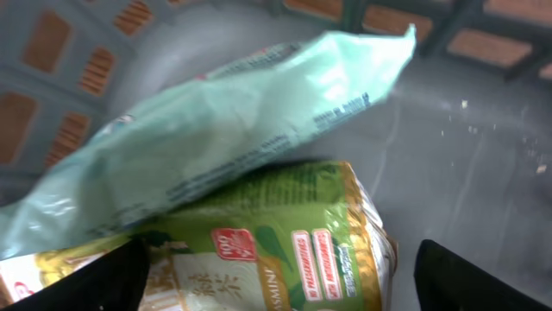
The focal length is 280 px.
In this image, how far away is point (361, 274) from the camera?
0.078 meters

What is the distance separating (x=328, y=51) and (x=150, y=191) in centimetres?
6.5

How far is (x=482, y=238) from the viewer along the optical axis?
0.401 ft

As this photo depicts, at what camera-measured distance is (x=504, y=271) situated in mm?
119

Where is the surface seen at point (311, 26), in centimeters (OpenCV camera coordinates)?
(1.6, -6.0, 12.9)

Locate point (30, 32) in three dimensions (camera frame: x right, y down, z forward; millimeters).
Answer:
(-87, -44, 98)

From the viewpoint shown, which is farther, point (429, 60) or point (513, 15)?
point (429, 60)

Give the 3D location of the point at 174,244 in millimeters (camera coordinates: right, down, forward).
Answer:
(-32, 27, 87)

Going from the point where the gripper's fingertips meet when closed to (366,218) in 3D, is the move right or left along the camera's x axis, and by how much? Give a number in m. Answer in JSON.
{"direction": "right", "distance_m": 0.026}

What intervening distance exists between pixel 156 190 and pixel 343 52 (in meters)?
0.067

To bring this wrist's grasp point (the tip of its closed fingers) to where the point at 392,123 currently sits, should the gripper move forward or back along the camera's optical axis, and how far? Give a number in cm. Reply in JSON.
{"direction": "forward", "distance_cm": 3.7}

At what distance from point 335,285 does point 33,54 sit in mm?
130

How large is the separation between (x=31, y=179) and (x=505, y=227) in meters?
0.203

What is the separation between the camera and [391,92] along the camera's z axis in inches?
5.23

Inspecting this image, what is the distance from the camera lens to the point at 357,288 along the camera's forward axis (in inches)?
3.08

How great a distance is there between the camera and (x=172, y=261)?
0.088 meters

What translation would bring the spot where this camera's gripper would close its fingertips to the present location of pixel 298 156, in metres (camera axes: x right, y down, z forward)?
(0.011, -0.034, 0.040)

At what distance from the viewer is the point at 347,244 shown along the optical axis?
0.253 feet

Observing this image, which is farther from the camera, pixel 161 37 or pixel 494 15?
pixel 161 37

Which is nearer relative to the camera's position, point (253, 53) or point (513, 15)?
point (513, 15)

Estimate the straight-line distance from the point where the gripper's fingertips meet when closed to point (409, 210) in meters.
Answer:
0.070

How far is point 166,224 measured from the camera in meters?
0.085

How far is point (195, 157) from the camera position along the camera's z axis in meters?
0.082

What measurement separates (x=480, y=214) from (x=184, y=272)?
126mm
